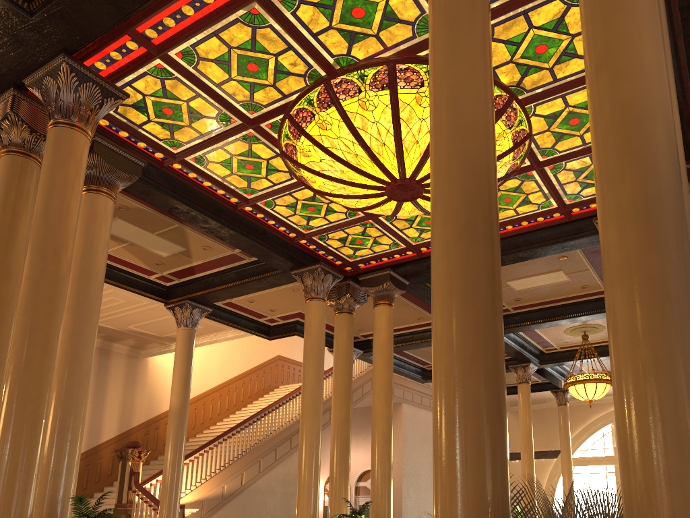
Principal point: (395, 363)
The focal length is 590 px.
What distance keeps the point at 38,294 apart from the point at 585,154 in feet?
19.9

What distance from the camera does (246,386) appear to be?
64.6 feet

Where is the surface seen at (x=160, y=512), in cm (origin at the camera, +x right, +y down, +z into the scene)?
(-410, 267, 1049)

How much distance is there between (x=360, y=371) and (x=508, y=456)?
16.2m

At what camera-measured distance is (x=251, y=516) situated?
14.0m

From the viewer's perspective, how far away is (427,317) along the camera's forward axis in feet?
43.7

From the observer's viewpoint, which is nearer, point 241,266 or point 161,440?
point 241,266

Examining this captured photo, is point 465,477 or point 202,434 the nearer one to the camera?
point 465,477

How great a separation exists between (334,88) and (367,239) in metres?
3.67

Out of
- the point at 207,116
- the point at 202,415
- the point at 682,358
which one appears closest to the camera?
the point at 682,358

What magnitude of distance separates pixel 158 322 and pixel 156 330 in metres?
0.76

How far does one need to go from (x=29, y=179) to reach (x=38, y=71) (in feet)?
3.29

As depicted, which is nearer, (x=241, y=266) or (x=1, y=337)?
(x=1, y=337)

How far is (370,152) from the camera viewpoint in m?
6.32

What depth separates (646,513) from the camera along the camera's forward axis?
215 centimetres

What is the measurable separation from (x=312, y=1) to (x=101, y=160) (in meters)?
2.94

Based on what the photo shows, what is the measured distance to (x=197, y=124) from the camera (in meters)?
6.62

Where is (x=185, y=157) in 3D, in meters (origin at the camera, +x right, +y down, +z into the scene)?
(-2.54, -2.51, 7.14)

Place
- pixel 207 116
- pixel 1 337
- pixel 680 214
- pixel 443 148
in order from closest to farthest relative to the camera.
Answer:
pixel 680 214, pixel 443 148, pixel 1 337, pixel 207 116

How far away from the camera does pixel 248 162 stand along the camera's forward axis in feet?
24.1

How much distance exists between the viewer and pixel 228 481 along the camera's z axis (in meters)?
13.5

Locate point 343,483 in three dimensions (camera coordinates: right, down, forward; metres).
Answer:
(-0.75, 1.99, 9.68)

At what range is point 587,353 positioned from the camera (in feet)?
52.0
